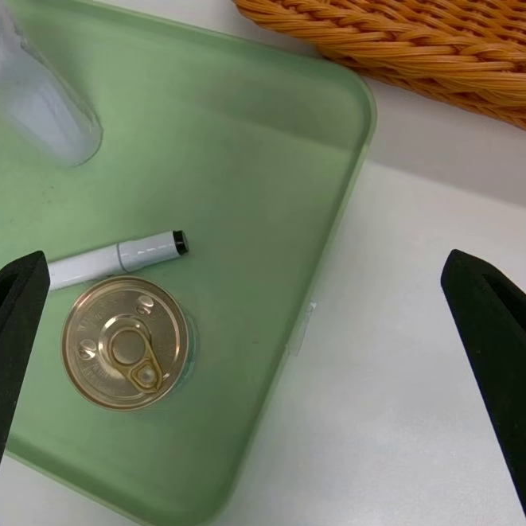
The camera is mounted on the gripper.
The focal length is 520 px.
**Question:** Dragging the marker at (122, 257) to the right in the image: toward the centre or away from the centre?
Options: toward the centre | away from the centre
**Answer:** toward the centre

**Question:** If this photo were rotated 90 degrees clockwise, would the marker at (122, 257) end up nearer the bottom or top?
Options: bottom | top
**Answer:** top

